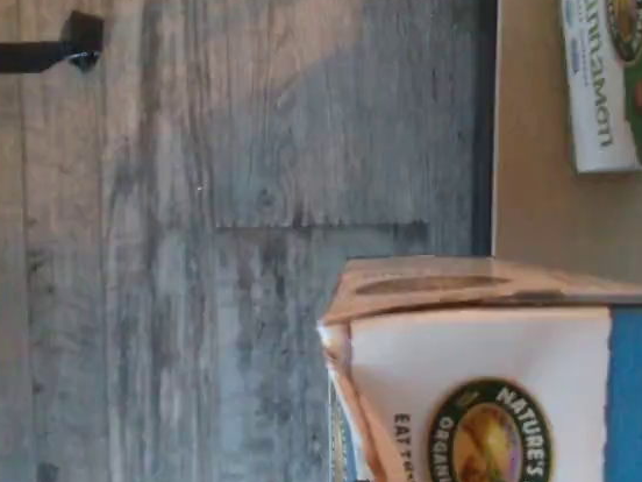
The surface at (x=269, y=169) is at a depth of 43.0 cm.
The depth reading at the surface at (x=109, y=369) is 44.3 cm.
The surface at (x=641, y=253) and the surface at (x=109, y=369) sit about 31.5 cm from each other.
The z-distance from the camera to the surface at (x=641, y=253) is 34.1 cm.
